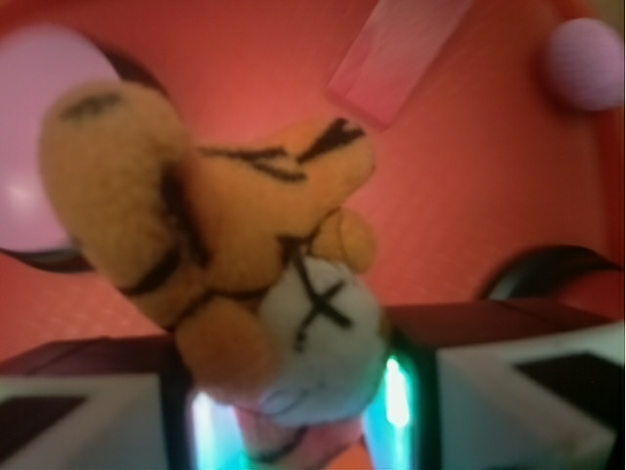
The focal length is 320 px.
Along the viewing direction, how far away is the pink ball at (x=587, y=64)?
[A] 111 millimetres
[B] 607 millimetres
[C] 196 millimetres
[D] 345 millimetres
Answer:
[A] 111 millimetres
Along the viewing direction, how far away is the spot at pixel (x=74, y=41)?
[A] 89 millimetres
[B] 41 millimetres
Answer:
[A] 89 millimetres
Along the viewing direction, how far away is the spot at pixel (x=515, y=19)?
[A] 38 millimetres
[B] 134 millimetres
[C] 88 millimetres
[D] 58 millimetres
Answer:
[B] 134 millimetres
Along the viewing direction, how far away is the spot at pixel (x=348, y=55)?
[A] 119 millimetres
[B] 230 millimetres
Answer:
[A] 119 millimetres
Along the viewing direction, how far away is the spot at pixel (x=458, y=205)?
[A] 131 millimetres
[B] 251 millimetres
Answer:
[A] 131 millimetres
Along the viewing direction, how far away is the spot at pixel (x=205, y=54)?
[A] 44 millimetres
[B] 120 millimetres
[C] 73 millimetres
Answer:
[B] 120 millimetres
